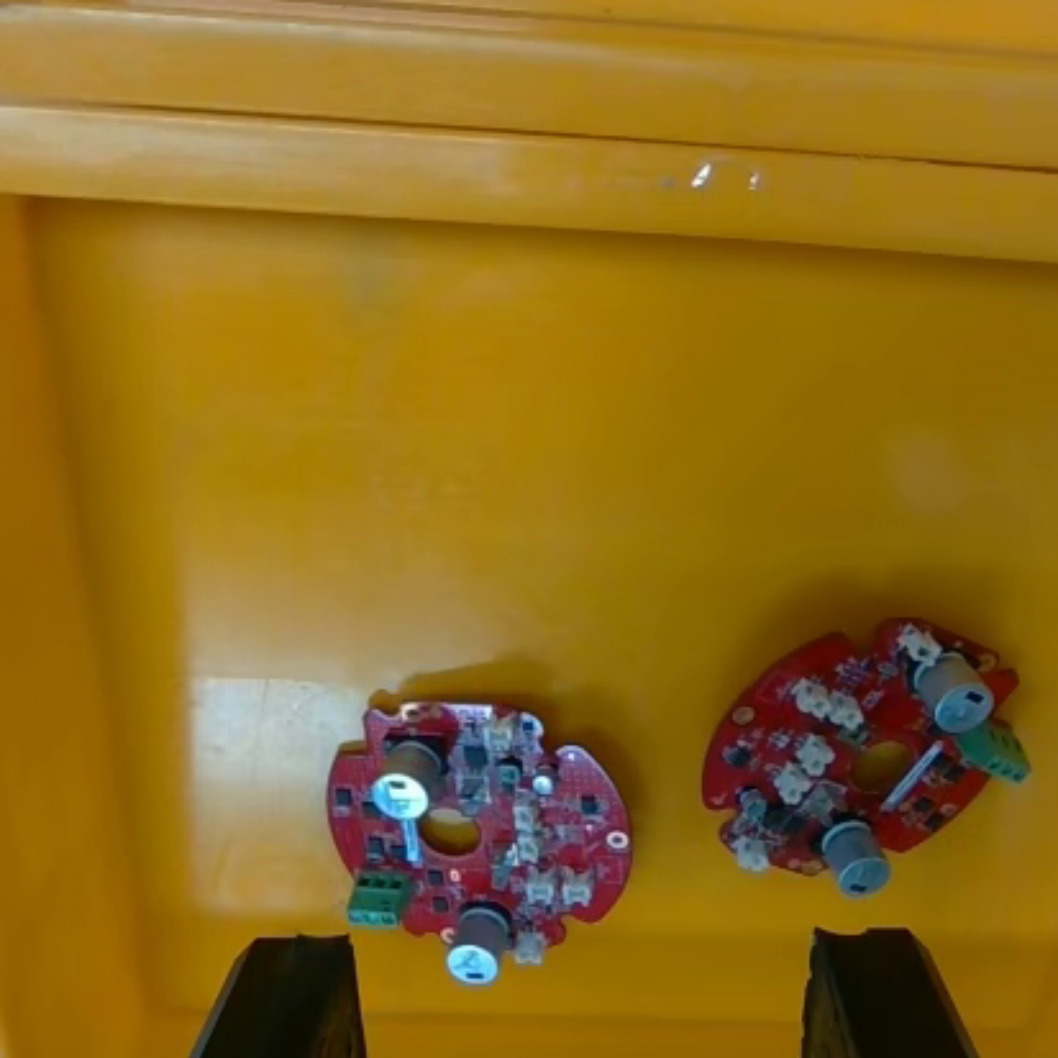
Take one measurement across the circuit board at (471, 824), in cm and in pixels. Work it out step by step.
Actual size ~ 9.0 cm
Opposite edges: (328, 789), (629, 863)
Size in pixels = sqrt((629 - 328)**2 + (863 - 789)**2) = 310 px
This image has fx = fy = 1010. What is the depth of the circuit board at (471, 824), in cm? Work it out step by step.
Depth = focal length * actual size / size in pixels = 1010 * 9.0 / 310 = 29.3 cm
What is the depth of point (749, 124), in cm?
16.8
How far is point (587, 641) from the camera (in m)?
0.279
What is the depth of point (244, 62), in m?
0.162
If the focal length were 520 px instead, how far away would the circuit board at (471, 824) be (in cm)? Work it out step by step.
Depth = focal length * actual size / size in pixels = 520 * 9.0 / 310 = 15.1 cm
